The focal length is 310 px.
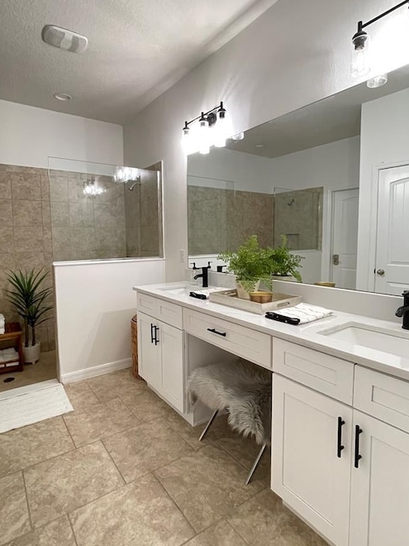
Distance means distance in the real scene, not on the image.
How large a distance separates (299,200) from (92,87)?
219cm

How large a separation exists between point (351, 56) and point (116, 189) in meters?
2.42

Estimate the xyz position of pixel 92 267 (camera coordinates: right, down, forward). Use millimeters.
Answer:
(-1014, -53, 2787)

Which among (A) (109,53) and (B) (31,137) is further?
(B) (31,137)

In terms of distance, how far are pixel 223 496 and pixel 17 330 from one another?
8.25ft

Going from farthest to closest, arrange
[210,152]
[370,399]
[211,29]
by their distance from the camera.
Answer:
[210,152]
[211,29]
[370,399]

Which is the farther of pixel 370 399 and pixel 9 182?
pixel 9 182

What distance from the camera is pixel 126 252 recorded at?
3210 mm

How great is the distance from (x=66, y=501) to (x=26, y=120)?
331 centimetres

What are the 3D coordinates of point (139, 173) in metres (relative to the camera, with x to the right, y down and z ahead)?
(-0.69, -1.05, 3.22)

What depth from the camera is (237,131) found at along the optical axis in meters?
2.15

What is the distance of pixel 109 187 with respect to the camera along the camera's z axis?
3.21 metres

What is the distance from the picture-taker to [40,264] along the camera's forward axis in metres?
3.35

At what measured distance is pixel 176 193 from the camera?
283cm

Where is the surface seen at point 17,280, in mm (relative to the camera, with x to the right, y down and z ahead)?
(-1900, 66, 3138)

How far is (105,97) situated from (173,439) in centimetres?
299

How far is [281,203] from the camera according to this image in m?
1.98

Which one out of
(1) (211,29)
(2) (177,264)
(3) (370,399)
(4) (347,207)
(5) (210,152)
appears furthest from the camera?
(2) (177,264)

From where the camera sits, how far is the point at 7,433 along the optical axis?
2041mm

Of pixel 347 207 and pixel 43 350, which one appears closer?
pixel 347 207

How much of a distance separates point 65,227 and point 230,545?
2655mm

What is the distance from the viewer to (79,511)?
1.45m

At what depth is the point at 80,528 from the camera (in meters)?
1.37
